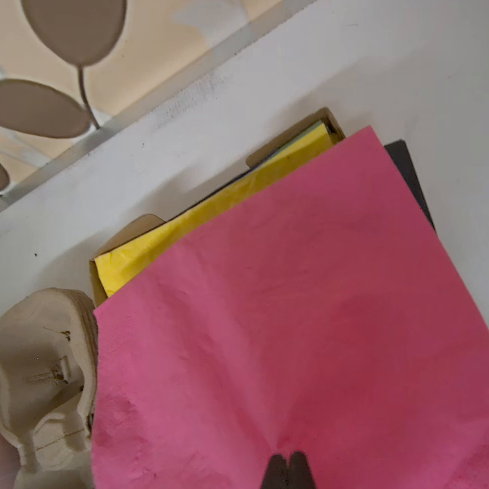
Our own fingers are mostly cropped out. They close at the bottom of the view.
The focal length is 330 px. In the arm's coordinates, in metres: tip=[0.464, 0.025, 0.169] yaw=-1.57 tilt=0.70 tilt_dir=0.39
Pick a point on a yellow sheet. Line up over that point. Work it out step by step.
Yellow sheet: at (126, 261)
Spot straight below the gripper: (285, 471)
Offset right in the image ≈ -0.159 m
Offset up in the image ≈ 0.090 m
Image right, in the arm's axes = (cos(yaw), sin(yaw)) = (cos(-1.57), sin(-1.57)) = (0.001, -1.000)
Image up, in the arm's axes = (-sin(yaw), cos(yaw)) = (1.000, 0.001)
Move = offset right · image right + offset up · image up = -0.159 · (0.001, -1.000) + 0.090 · (1.000, 0.001) = (0.090, 0.159) m
Goal = tip + move = (0.464, 0.025) + (0.090, 0.159) = (0.554, 0.184) m
Distance to move = √(0.090² + 0.159²) = 0.183 m
Lined up already (within 0.02 m)? 0.183 ≥ 0.02, so no
